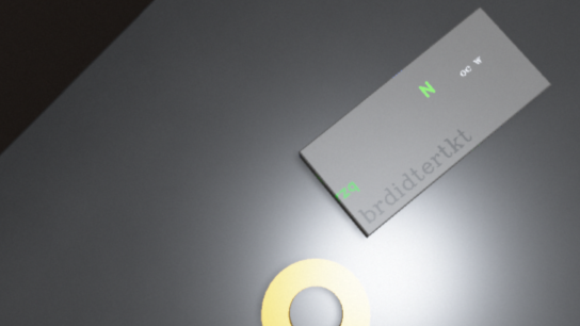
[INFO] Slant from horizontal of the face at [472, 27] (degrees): 0
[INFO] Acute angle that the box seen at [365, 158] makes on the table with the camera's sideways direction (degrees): 39
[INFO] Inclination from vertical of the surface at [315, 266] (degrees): 90
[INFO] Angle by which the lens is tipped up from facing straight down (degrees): 10
